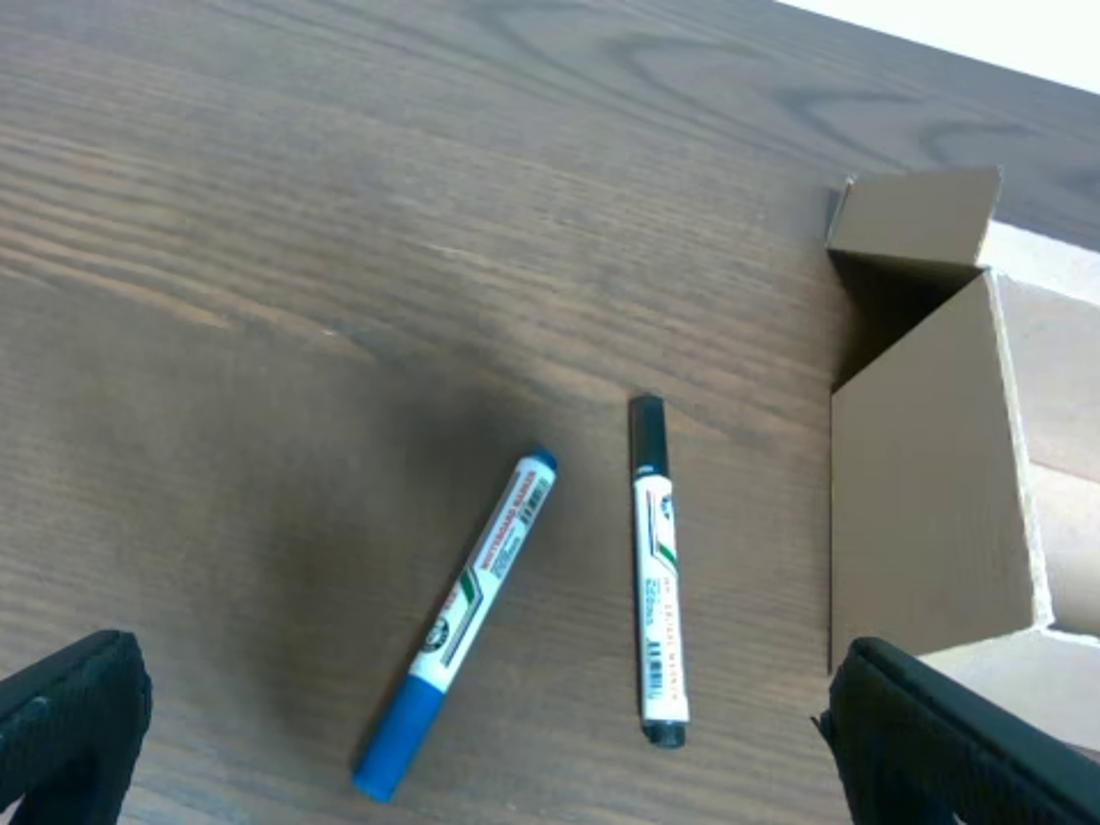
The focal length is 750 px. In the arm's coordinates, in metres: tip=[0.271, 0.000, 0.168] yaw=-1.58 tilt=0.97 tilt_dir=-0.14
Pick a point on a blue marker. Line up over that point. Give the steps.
Blue marker: at (411, 718)
Going straight down, the gripper lands at: (379, 760)
Error right in the image: about 0.009 m
Error up in the image: about 0.013 m
Image right, in the arm's axes = (cos(yaw), sin(yaw)) = (cos(-1.58), sin(-1.58)) = (-0.009, -1.000)
Image up, in the arm's axes = (-sin(yaw), cos(yaw)) = (1.000, -0.009)
Move = error right * image right + error up * image up = 0.009 * (-0.009, -1.000) + 0.013 * (1.000, -0.009) = (0.013, -0.009) m
Goal = tip + move = (0.271, 0.000) + (0.013, -0.009) = (0.284, -0.009) m
Length of the move = sqrt(0.013^2 + (-0.009)^2) = 0.016 m
Lined up to begin with (within 0.02 m)? 0.016 < 0.02, so yes
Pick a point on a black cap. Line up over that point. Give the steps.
Black cap: at (649, 422)
Going straight down, the gripper lands at: (379, 760)
Error right in the image: about 0.104 m
Error up in the image: about 0.134 m
Image right, in the arm's axes = (cos(yaw), sin(yaw)) = (cos(-1.58), sin(-1.58)) = (-0.009, -1.000)
Image up, in the arm's axes = (-sin(yaw), cos(yaw)) = (1.000, -0.009)
Move = error right * image right + error up * image up = 0.104 * (-0.009, -1.000) + 0.134 * (1.000, -0.009) = (0.133, -0.105) m
Goal = tip + move = (0.271, 0.000) + (0.133, -0.105) = (0.404, -0.105) m
Length of the move = sqrt(0.133^2 + (-0.105)^2) = 0.169 m
Lined up to begin with (within 0.02 m)? 0.169 >= 0.02, so no
